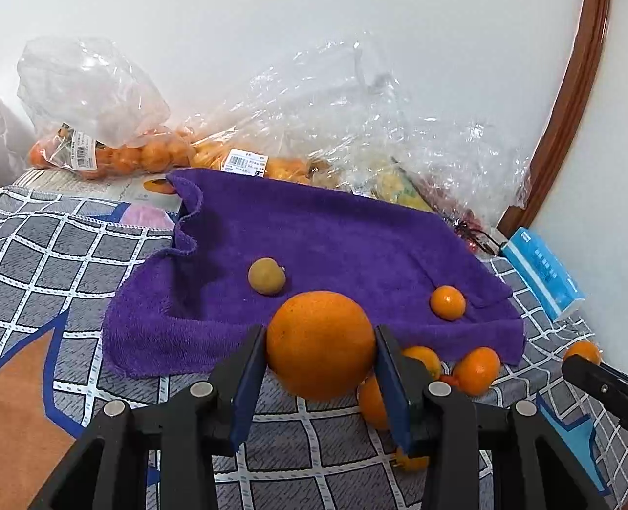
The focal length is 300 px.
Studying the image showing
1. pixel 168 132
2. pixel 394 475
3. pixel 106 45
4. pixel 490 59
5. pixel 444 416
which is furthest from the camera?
pixel 490 59

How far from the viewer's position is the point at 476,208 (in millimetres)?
481

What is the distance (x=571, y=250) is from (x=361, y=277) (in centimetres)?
57.5

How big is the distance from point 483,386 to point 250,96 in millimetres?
396

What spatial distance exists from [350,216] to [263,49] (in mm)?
274

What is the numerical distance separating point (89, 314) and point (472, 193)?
0.490m

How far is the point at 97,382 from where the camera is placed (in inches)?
4.73

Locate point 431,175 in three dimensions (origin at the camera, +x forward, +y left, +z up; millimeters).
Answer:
(410, -173, 118)

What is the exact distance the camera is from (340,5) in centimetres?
32.7

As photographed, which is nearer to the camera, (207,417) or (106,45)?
(207,417)

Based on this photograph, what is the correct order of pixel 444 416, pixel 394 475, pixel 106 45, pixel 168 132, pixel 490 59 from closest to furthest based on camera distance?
pixel 444 416, pixel 394 475, pixel 106 45, pixel 168 132, pixel 490 59

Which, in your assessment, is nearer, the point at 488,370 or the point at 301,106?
the point at 488,370

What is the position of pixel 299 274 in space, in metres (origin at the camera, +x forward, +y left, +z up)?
(0.260, 0.013, -0.017)

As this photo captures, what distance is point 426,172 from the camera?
1.344ft

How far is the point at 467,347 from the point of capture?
0.741 feet

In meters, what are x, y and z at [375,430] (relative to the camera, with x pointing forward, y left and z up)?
(0.165, -0.039, -0.111)

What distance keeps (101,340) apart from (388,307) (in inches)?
8.96

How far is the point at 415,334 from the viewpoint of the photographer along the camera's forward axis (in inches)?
7.77

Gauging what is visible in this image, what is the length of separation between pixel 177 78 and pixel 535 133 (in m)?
0.744

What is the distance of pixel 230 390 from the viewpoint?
7.5 cm

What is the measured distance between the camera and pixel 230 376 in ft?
0.265

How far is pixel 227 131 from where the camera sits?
359 mm

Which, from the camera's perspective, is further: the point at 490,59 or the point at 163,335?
the point at 490,59
